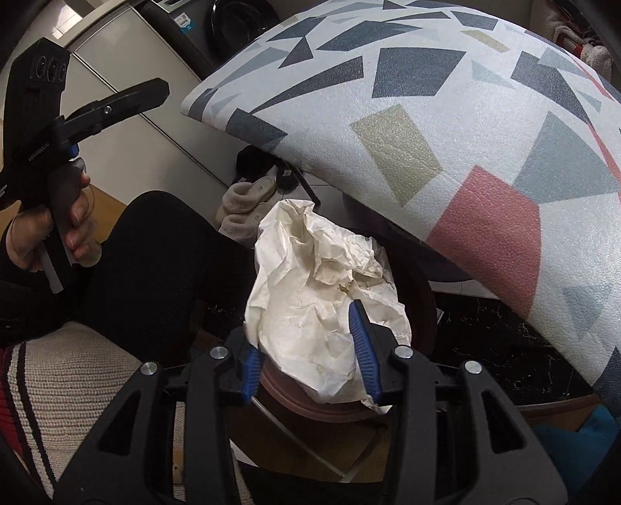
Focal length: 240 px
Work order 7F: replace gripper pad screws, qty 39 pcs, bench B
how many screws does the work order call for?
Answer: It calls for 39 pcs.
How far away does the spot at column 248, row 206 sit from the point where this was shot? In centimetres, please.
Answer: 80.6 cm
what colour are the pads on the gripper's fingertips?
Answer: The fingertip pads are blue.
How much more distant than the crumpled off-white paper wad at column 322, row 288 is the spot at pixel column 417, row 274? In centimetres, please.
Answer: 14.7 cm
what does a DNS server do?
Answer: translates domain names into IP addresses
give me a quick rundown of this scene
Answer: A gripper with two fingers is reaching down to crumpled off-white paper at a dark round bin. A padded surface with a geometric print fills the upper right, and a hand on the left holds a black handheld device. White cabinet fronts and some fuzzy footwear-like items are in the background.
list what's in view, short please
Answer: crumpled paper, round bin, gripper fingers, patterned padded surface, hand with black device, white cabinet fronts
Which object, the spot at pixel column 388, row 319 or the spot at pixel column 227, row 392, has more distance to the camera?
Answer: The spot at pixel column 388, row 319
